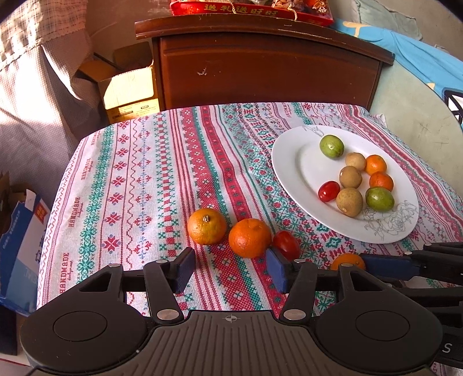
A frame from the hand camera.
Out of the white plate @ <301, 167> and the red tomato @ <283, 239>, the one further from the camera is the white plate.
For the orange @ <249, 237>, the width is 31 mm.
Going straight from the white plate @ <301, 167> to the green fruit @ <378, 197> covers 96 mm.
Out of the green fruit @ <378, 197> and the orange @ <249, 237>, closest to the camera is the orange.
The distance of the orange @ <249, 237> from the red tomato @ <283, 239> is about 29 mm.
